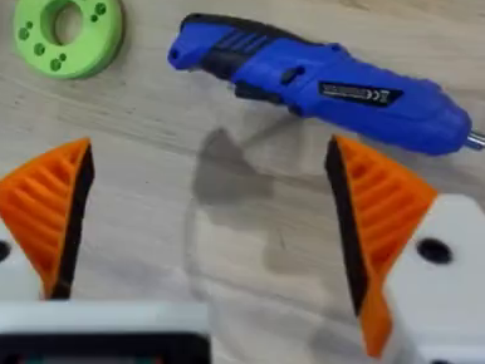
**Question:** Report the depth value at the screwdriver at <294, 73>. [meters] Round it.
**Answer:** 0.29 meters from the camera.

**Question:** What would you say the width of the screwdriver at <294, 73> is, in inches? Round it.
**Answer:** About 2 inches across.

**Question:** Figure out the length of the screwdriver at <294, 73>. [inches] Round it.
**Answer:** around 7 inches

